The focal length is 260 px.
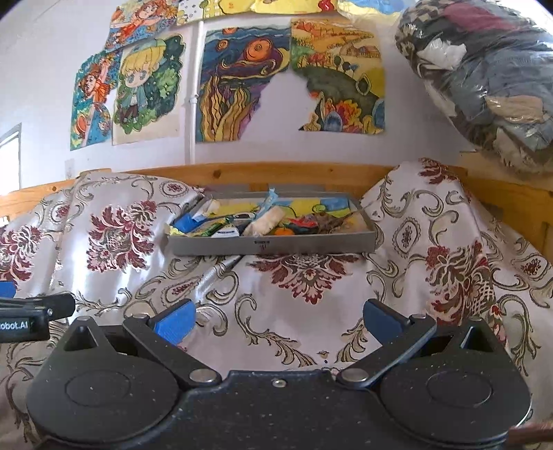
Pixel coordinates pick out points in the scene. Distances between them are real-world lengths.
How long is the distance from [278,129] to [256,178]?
15.7 cm

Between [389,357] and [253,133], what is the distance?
690 mm

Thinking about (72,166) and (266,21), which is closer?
(266,21)

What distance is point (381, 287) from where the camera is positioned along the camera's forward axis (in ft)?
1.079

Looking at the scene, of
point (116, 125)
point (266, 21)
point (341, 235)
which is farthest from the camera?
point (116, 125)

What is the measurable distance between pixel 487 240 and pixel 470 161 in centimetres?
37.6

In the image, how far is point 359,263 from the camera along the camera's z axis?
0.378 m

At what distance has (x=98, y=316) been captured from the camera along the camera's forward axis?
11.42 inches

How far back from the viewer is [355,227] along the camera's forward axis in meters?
0.427

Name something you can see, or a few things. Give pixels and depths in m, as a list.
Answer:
- grey tray [311, 244]: 0.401 m

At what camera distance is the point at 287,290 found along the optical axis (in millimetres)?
347

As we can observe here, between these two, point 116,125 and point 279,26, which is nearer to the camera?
point 279,26

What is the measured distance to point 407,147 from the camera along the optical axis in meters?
0.641

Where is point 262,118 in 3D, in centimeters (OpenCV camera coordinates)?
(-4.8, -32.7, 65.2)

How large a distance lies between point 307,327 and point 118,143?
803mm

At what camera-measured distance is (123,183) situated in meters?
0.497

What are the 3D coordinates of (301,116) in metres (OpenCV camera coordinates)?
(0.058, -0.331, 0.644)

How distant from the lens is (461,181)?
55.6cm
